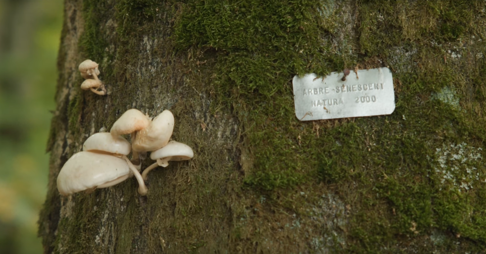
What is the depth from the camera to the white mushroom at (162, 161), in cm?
62.2
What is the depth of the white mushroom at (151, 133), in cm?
61.4
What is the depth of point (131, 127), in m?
0.607
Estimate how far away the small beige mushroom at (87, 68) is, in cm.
68.6
